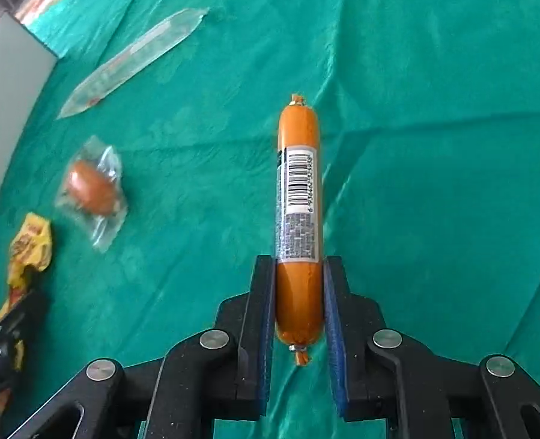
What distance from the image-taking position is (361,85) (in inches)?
6.37

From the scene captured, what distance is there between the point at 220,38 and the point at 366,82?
11.7cm

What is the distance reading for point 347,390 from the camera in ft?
0.220

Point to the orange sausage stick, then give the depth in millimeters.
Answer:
[298,219], 116 millimeters

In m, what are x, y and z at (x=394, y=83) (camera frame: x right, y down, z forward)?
(0.057, -0.061, 0.154)

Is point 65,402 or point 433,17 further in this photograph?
point 433,17

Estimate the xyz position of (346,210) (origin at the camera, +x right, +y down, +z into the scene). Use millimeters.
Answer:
(30, -3, 145)

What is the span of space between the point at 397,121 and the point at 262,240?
77 millimetres

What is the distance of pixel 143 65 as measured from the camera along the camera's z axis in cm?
25.2

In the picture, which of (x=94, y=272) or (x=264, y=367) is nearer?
(x=264, y=367)

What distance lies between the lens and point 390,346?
75mm

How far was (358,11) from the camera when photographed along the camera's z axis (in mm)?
179

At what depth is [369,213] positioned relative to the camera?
0.460 feet

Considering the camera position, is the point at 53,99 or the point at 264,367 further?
the point at 53,99

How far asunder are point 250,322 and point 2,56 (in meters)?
0.416

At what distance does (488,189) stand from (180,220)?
14.1cm

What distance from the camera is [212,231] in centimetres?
17.2

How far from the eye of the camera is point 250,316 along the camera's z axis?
0.291 feet
